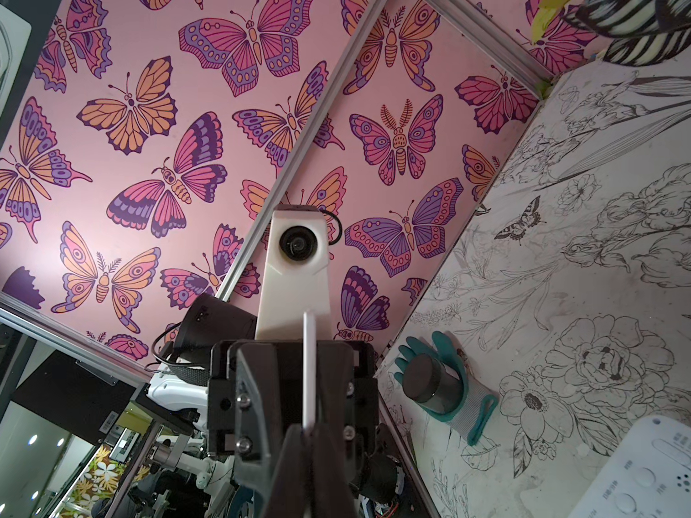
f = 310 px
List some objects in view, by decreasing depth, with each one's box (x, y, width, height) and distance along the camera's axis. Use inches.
1. teal glove: [394, 331, 103, 114], 20.2 in
2. white electronic device: [147, 365, 61, 66], 15.6 in

